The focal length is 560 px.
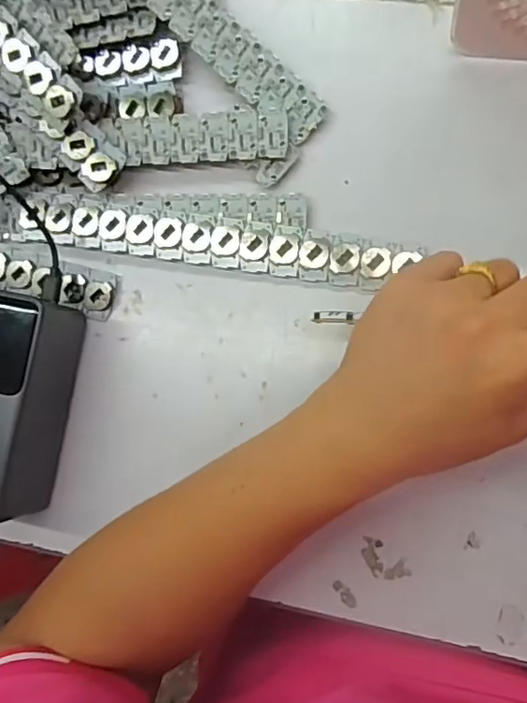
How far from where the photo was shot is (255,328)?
13.60 inches

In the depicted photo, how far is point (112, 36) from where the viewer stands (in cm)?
37.0

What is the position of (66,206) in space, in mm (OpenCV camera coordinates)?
(-123, -90, 370)

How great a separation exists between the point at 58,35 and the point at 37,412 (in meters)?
0.22

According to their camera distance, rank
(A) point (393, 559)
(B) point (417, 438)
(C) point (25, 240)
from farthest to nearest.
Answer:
(C) point (25, 240) > (A) point (393, 559) > (B) point (417, 438)

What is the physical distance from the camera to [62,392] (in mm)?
354

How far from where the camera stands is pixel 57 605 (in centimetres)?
28.5

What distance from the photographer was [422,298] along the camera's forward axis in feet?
0.77

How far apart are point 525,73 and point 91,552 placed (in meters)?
0.37

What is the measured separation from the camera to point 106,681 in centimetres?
26.2

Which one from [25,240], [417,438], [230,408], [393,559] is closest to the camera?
[417,438]

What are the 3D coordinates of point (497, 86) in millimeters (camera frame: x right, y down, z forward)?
(140, -157, 330)

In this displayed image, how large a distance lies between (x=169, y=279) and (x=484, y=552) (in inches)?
9.88

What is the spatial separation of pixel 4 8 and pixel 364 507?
0.36 metres

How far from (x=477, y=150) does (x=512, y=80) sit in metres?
0.05

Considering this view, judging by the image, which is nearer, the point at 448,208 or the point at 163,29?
the point at 448,208

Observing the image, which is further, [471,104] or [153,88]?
[153,88]

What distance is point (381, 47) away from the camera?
0.34 metres

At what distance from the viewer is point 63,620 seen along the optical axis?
0.917 ft

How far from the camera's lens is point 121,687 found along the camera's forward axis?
0.868 feet

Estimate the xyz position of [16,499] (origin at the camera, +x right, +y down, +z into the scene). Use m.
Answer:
(-0.142, 0.087, 0.330)

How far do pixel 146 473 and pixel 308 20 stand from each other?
296mm

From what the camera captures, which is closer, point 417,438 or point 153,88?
point 417,438
